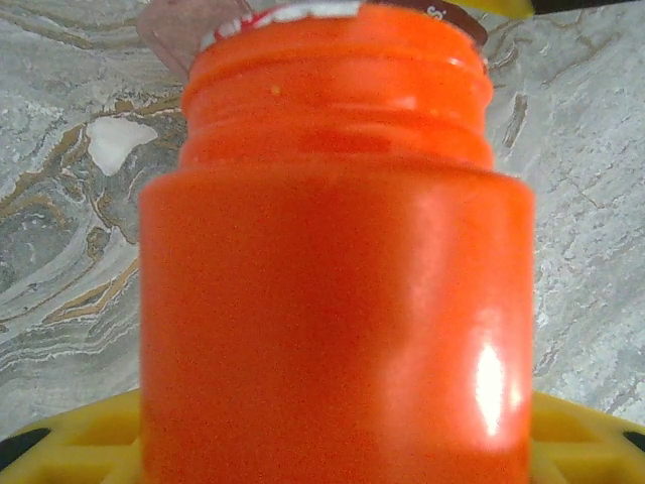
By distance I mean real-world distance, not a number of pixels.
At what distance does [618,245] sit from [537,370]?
0.062 meters

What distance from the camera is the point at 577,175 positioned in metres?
0.159

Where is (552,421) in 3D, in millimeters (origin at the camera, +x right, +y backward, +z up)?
(38, -67, -31)

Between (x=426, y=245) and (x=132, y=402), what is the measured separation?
0.061 meters

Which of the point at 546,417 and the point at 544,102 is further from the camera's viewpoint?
the point at 544,102

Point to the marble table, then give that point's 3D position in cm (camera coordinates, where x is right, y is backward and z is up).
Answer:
(60, 201), at (-8.5, -12.5, 1.3)

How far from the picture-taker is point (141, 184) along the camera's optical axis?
13.0cm

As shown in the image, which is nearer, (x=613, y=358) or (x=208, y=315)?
(x=208, y=315)

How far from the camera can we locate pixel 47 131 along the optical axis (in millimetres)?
126

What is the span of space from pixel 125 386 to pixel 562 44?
0.212 metres

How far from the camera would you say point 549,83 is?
16.3 centimetres

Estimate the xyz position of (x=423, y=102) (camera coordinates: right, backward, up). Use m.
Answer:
(0.013, -0.054, 0.019)

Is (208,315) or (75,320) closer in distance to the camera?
(208,315)

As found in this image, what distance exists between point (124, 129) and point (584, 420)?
14.5cm

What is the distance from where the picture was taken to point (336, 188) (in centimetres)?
4.7

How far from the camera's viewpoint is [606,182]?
161 mm

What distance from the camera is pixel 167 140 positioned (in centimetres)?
13.3

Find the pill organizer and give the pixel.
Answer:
[458,15]

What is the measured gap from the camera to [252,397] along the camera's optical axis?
4.8 cm
